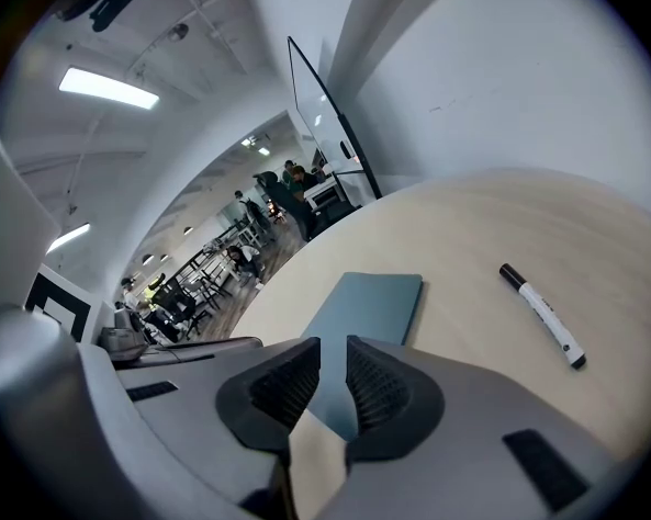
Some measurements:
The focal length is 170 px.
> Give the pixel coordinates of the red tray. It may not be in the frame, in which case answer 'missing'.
missing
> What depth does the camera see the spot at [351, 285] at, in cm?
30.3 cm
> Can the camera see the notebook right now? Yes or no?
Yes
